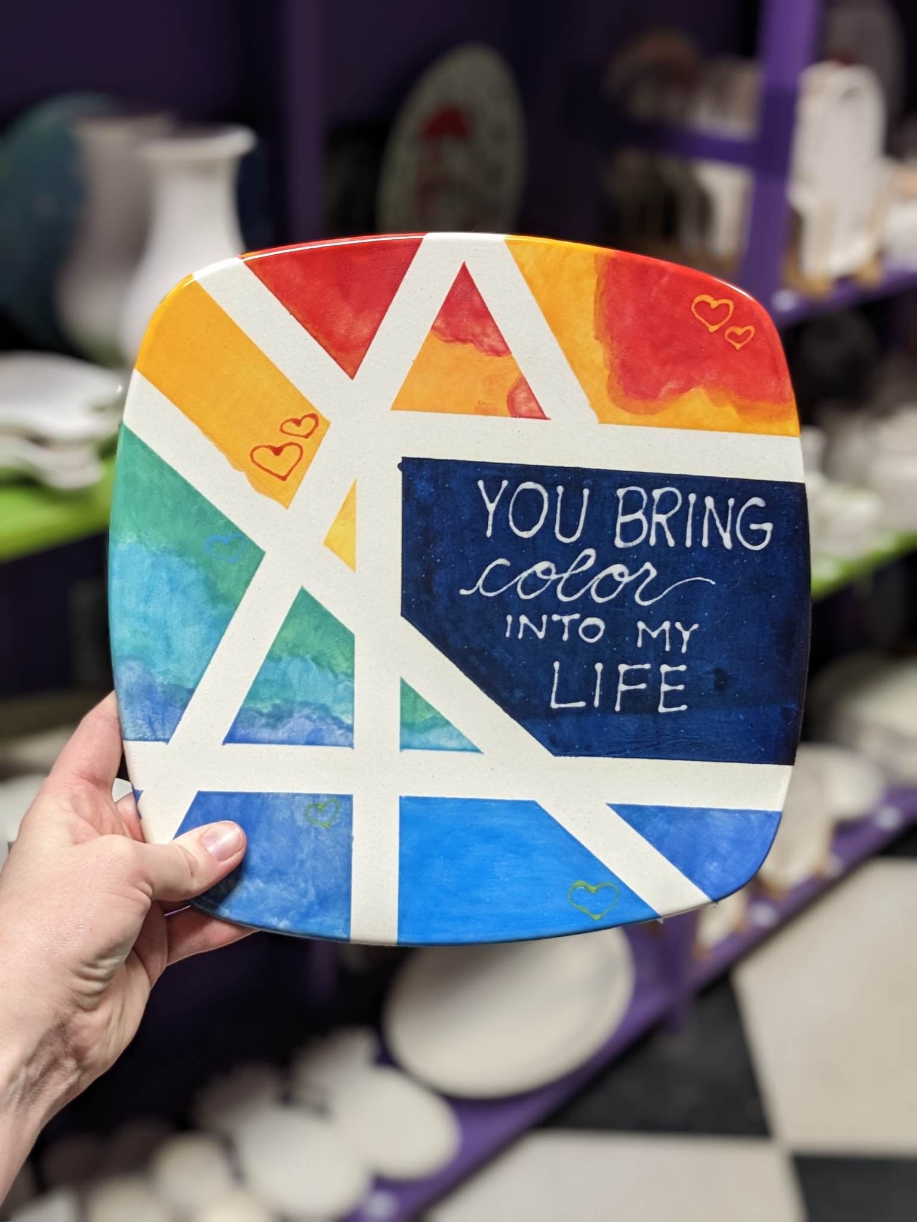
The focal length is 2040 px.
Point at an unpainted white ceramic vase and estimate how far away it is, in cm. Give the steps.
Position in the image: (108, 230)
Edge pixels: (91, 360), (125, 115)
Span in the image = √((125 - 91)² + (360 - 115)²) = 247 px
Real span ≈ 23.0 cm
Distance from the camera = focal length · real span / span in the image = 2040 · 23.0 / 247 = 190.0 cm
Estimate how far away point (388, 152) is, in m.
2.21
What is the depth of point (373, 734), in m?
1.49
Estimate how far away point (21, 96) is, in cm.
195.8
